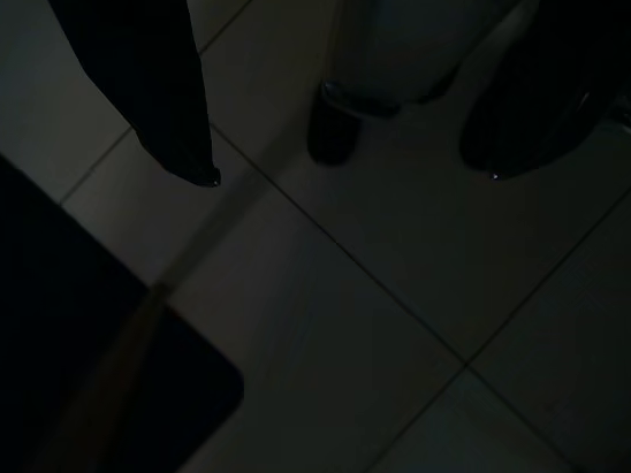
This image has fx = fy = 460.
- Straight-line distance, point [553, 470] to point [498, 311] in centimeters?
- approx. 25.8 cm
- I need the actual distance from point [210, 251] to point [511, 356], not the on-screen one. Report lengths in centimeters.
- approx. 46.5 cm
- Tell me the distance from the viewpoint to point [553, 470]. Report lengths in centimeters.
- approx. 67.6 cm
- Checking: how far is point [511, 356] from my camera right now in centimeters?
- approx. 66.4 cm
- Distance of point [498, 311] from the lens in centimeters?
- approx. 65.9 cm
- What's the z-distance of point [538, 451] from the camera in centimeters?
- approx. 67.4 cm
